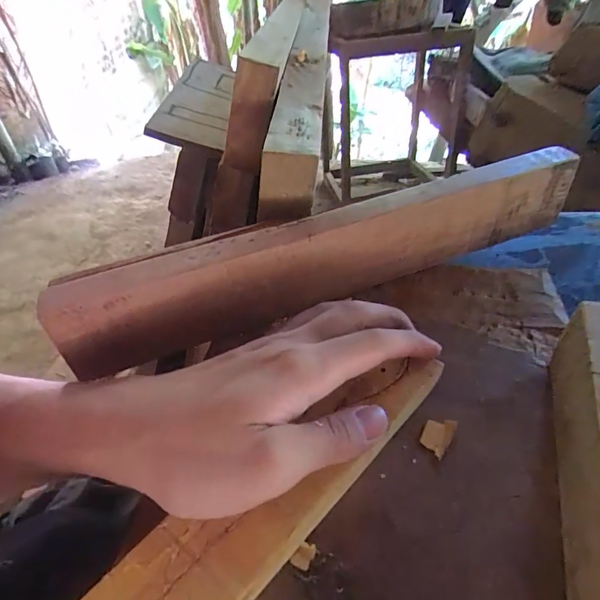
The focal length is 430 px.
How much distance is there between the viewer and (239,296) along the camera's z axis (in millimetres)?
249

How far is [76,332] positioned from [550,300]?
284mm

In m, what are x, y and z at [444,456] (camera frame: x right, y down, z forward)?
(0.069, 0.075, 0.204)

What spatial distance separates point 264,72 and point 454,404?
0.28 metres

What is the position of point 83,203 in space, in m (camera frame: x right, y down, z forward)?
(-1.087, -0.484, 2.146)

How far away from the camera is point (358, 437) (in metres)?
0.18

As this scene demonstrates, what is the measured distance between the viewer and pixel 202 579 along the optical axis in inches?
6.21

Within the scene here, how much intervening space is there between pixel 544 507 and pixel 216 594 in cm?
13.9

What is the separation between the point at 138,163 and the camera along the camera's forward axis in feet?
8.57

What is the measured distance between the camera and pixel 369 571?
0.573ft

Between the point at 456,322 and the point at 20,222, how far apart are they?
2.18 meters

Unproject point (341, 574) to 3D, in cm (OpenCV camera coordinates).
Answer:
(1.7, 11.2, 17.4)

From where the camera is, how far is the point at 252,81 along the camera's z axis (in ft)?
1.08

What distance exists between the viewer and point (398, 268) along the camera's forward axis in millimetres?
287

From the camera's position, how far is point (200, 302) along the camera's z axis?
243 millimetres

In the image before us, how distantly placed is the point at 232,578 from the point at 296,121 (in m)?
0.28

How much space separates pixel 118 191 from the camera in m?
2.24

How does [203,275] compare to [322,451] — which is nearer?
[322,451]

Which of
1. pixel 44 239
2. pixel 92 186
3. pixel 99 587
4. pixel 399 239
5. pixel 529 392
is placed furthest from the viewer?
pixel 92 186

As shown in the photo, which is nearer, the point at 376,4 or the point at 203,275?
the point at 203,275

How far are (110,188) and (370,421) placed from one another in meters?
2.44

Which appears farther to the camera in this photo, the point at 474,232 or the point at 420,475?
the point at 474,232

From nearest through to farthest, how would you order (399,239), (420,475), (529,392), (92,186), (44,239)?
(420,475)
(529,392)
(399,239)
(44,239)
(92,186)
